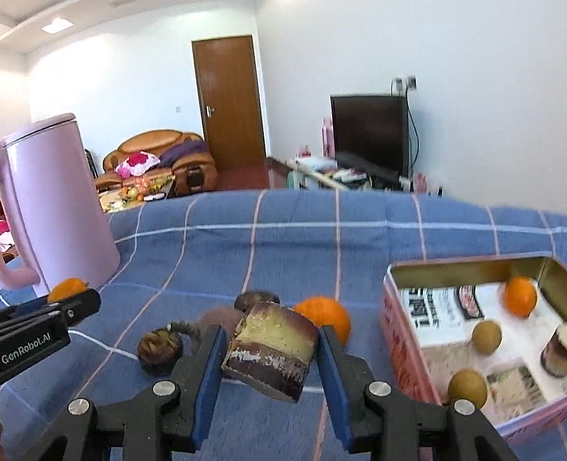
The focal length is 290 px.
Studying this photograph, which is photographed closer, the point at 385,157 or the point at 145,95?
the point at 385,157

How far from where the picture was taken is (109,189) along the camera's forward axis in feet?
9.028

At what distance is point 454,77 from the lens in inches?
42.47

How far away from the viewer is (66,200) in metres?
0.261

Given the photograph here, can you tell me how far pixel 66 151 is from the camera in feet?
0.828

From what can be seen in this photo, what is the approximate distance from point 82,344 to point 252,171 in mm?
3972

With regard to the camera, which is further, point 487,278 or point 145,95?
point 145,95

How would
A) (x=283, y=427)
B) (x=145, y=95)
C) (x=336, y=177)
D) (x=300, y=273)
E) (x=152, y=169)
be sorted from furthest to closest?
(x=145, y=95)
(x=152, y=169)
(x=336, y=177)
(x=300, y=273)
(x=283, y=427)

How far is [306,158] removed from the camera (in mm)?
2316

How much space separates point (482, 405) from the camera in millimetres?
124

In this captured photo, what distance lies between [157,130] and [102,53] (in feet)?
5.183

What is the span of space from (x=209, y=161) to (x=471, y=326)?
10.667ft

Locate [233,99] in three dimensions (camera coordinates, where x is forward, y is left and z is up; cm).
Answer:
(394.0, 71.0, 193.5)

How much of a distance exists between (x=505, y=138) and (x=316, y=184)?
1370mm

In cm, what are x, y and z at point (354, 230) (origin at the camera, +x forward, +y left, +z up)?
(29.3, -7.2, 0.0)

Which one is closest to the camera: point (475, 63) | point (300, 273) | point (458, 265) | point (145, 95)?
point (458, 265)

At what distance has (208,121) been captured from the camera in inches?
155.14

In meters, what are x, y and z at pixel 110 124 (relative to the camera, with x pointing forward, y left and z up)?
(3.461, 2.432, 1.574)

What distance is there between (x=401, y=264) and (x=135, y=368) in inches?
8.93

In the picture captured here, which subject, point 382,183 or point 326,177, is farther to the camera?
point 326,177

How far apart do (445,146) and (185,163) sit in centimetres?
262.3

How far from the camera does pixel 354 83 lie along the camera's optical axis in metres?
1.901

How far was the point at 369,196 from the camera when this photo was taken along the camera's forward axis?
31.4 cm
